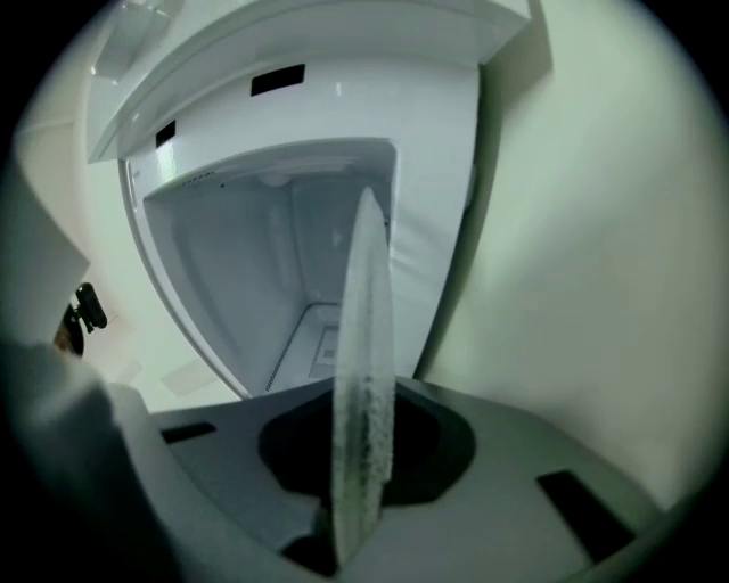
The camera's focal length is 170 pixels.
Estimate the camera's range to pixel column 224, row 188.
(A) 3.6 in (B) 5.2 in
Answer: B
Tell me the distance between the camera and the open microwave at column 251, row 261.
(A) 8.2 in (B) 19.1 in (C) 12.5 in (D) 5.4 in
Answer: A
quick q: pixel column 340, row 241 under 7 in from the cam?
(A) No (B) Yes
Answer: A
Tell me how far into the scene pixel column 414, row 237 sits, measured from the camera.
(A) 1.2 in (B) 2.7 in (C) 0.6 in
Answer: B
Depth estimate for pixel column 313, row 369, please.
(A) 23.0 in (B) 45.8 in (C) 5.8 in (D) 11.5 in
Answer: D
